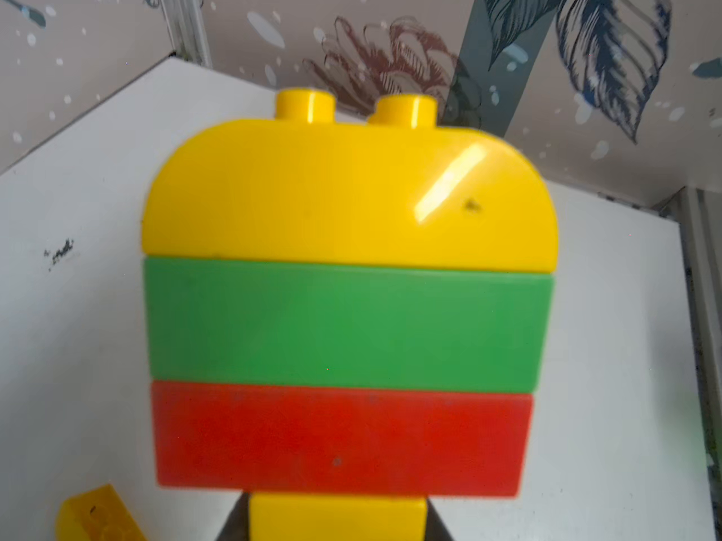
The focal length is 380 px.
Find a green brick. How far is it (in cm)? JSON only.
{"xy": [290, 324], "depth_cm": 6.4}
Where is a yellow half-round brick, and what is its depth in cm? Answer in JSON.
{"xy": [380, 195], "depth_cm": 6.1}
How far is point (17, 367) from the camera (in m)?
0.300
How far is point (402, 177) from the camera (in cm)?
6.1
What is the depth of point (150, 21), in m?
0.562
